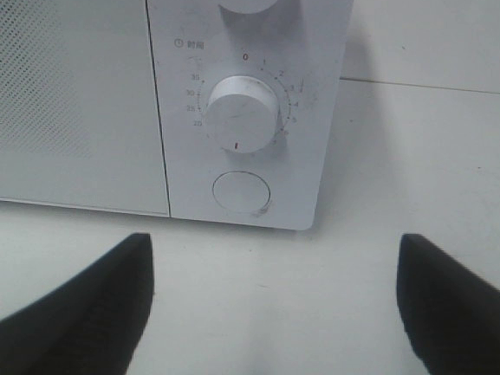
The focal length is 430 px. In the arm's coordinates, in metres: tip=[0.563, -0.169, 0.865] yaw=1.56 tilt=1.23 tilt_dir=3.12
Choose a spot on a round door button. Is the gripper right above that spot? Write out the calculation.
Round door button: pixel (241, 193)
Spot straight below the gripper: below the image
Error right in the image ≈ -0.016 m
Error up in the image ≈ 0.115 m
Image right, in the arm's axes = (cos(yaw), sin(yaw)) = (cos(1.56), sin(1.56)) = (0.011, 1.000)
Image up, in the arm's axes = (-sin(yaw), cos(yaw)) = (-1.000, 0.011)
Move = error right × image right + error up × image up = -0.016 × (0.011, 1.000) + 0.115 × (-1.000, 0.011) = (-0.115, -0.015) m
New position = tip + move = (0.563, -0.169) + (-0.115, -0.015) = (0.448, -0.184) m
Distance to move = √((-0.115)² + (-0.015)²) = 0.116 m
Lined up (within 0.02 m)? 0.116 ≥ 0.02, so no
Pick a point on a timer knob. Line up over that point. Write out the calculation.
Timer knob: pixel (243, 114)
Spot straight below the gripper: below the image
Error right in the image ≈ -0.014 m
Error up in the image ≈ 0.101 m
Image right, in the arm's axes = (cos(yaw), sin(yaw)) = (cos(1.56), sin(1.56)) = (0.011, 1.000)
Image up, in the arm's axes = (-sin(yaw), cos(yaw)) = (-1.000, 0.011)
Move = error right × image right + error up × image up = -0.014 × (0.011, 1.000) + 0.101 × (-1.000, 0.011) = (-0.101, -0.013) m
New position = tip + move = (0.563, -0.169) + (-0.101, -0.013) = (0.462, -0.182) m
Distance to move = √((-0.101)² + (-0.013)²) = 0.102 m
Lined up to begin with (within 0.02 m)? 0.102 ≥ 0.02, so no
